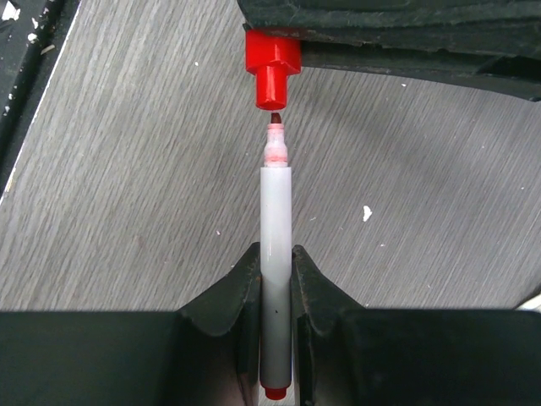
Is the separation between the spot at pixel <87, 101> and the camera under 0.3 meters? yes
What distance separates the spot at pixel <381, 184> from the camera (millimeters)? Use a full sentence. The spot at pixel <381, 184> is at a depth of 235 millimeters.
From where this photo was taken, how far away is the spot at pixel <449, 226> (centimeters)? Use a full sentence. The spot at pixel <449, 226> sits 25.7 centimeters from the camera.
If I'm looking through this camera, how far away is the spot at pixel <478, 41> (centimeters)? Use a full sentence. The distance from the camera to the spot at pixel <478, 41> is 7.3 centimeters.
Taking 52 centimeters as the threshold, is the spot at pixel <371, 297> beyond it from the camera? no
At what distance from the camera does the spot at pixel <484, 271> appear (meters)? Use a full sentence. Along the camera's viewing axis, the spot at pixel <484, 271> is 0.276 meters out.
